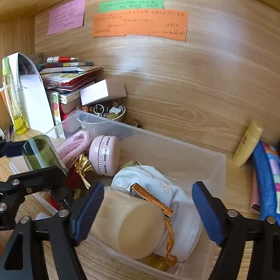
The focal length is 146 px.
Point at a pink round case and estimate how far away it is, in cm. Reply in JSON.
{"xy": [104, 155], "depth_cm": 18.9}
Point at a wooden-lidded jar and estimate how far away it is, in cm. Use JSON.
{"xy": [135, 223], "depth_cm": 10.1}
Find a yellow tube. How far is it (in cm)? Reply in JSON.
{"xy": [247, 143], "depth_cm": 23.5}
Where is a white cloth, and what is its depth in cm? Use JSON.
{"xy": [147, 176], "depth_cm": 16.5}
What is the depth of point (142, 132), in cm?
20.9
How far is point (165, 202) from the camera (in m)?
0.140
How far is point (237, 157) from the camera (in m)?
0.268
